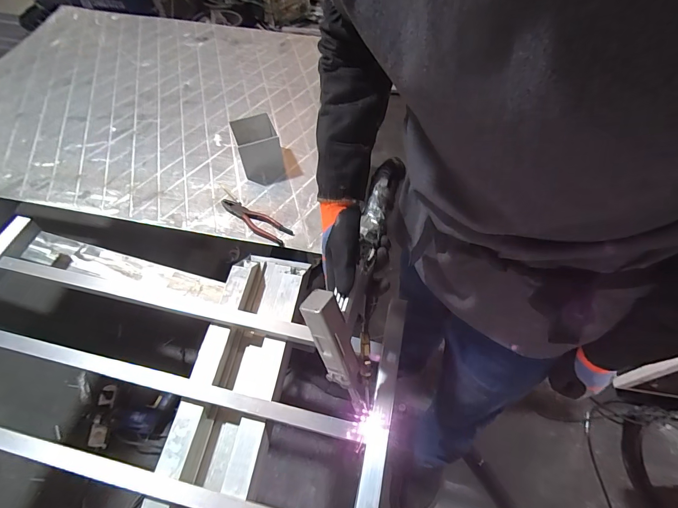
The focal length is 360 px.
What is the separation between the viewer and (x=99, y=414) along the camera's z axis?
44.57 inches

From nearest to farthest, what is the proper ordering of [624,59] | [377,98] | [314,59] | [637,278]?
[624,59] → [637,278] → [377,98] → [314,59]

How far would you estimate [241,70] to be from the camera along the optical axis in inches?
46.46

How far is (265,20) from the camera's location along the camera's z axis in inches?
97.34

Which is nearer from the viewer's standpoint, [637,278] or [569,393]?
[637,278]

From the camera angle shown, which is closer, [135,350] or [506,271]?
[506,271]

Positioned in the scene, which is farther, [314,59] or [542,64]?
[314,59]

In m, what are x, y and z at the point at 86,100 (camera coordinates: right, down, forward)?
(-0.765, -0.468, 1.106)

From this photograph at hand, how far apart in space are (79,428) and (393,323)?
1114 millimetres

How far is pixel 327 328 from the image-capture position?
0.439m

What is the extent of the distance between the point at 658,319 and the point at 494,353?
223 mm

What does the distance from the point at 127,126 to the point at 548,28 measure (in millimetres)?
1135

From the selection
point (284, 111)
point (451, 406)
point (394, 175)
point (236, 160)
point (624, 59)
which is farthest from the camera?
point (284, 111)

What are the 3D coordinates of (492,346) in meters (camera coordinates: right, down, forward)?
(0.236, 0.142, 0.559)

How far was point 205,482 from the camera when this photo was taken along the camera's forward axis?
22.88 inches

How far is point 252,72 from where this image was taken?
1174mm

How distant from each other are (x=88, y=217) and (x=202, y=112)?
1.581 ft

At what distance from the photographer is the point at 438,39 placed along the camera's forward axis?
237 millimetres

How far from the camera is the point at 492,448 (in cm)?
110.2

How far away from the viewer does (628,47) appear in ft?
0.538

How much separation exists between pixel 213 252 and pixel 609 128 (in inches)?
55.89

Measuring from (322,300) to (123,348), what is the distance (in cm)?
116.7

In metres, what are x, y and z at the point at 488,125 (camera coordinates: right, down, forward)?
(0.102, -0.088, 0.249)
